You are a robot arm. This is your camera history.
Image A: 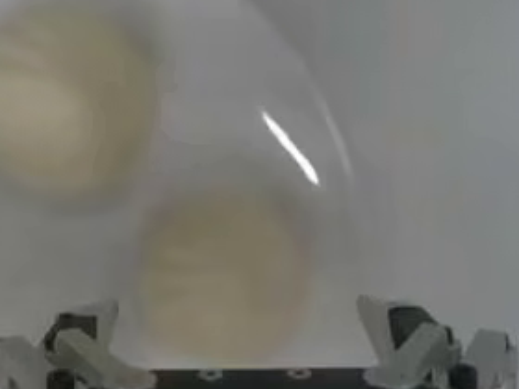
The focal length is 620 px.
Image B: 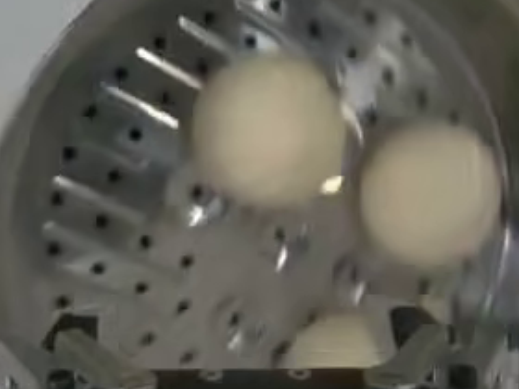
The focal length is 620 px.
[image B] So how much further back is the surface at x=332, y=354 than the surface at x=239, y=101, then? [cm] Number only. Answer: 4.8
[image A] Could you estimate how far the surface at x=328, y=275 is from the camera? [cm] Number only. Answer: 31.5
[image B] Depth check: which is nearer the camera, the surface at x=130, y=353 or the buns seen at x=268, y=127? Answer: buns seen at x=268, y=127
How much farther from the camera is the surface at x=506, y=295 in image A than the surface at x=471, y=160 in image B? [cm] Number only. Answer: 5.6
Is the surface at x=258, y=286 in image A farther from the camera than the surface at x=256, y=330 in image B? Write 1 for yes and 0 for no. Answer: 0
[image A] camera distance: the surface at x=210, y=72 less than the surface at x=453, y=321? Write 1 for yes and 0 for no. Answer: 1
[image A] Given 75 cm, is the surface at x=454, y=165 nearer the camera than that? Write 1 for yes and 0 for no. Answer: 1
